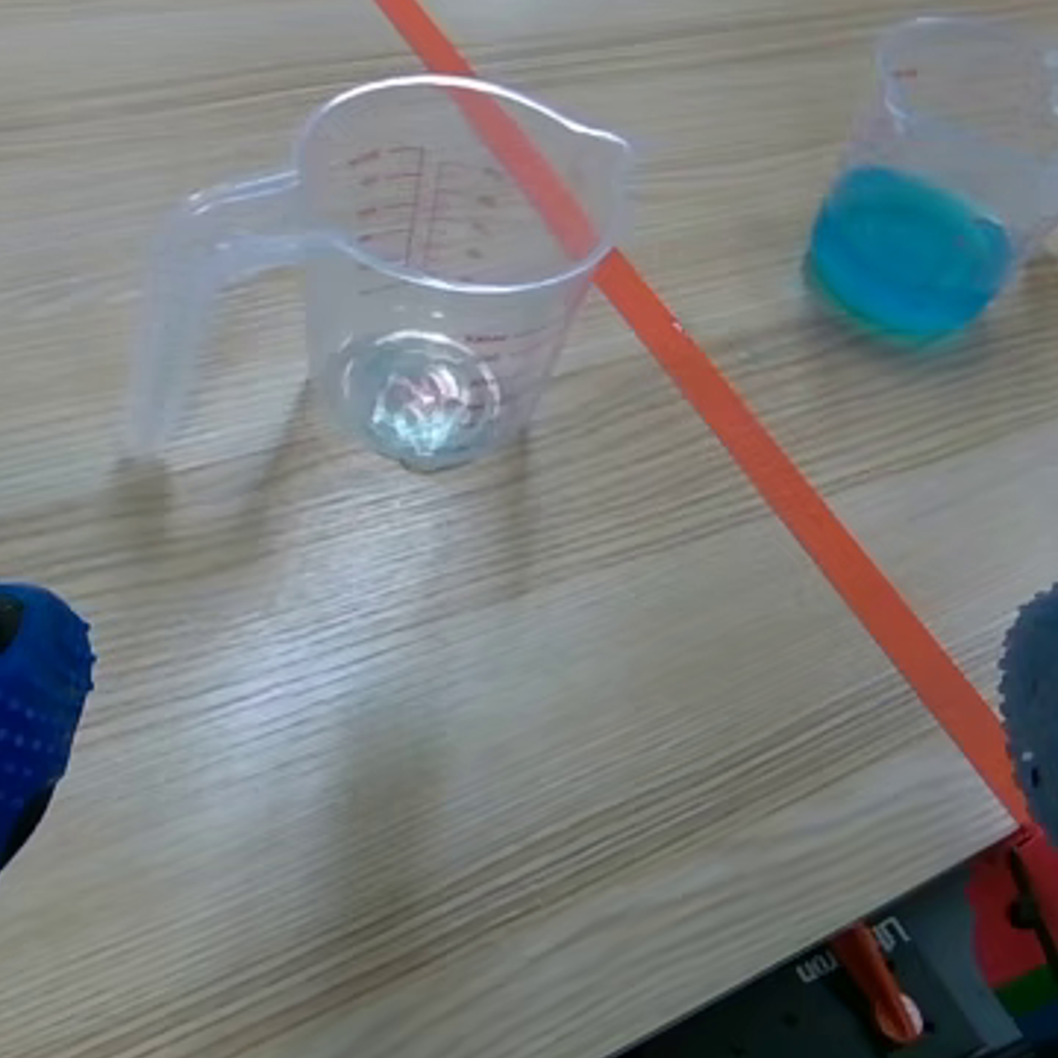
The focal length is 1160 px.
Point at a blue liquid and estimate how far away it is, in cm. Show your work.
Position in the image: (906, 257)
Endpoints: (820, 210), (989, 304)
Apparent span = sqrt((989 - 820)^2 + (304 - 210)^2) = 193 px
True span: about 7.4 cm
Depth = focal length * true span / apparent span = 1160 * 7.4 / 193 = 44.5 cm
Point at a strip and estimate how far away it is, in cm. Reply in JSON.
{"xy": [874, 601], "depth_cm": 37.3}
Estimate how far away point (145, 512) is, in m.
0.343
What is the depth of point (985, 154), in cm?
38.9
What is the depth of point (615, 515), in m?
0.375
